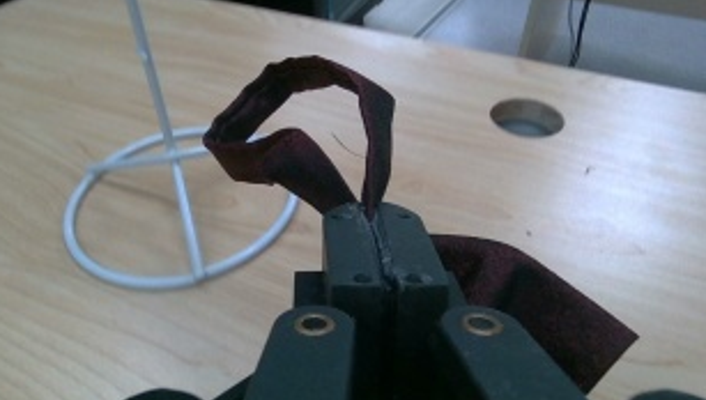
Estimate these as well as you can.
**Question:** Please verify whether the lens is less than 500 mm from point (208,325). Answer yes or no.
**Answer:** yes

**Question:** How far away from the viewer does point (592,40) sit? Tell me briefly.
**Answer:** About 1861 mm.

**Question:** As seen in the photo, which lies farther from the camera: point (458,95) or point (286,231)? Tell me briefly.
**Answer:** Farther: point (458,95)

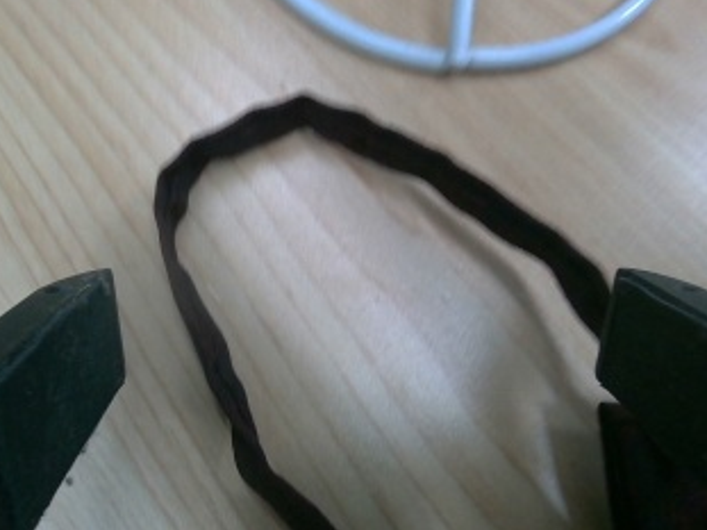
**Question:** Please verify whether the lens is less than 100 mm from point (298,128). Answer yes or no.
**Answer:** no

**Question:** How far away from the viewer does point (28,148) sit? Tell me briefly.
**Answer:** About 118 mm.

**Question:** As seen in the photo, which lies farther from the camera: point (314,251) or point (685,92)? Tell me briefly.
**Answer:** Farther: point (685,92)

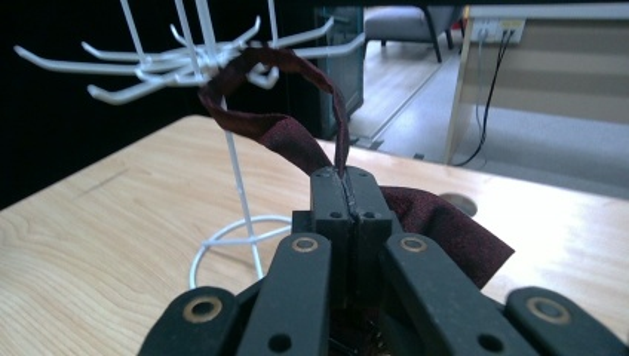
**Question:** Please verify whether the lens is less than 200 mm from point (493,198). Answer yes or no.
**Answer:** no

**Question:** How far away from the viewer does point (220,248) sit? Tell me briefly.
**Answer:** About 353 mm.

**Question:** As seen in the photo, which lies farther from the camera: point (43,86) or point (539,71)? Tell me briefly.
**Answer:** Farther: point (539,71)

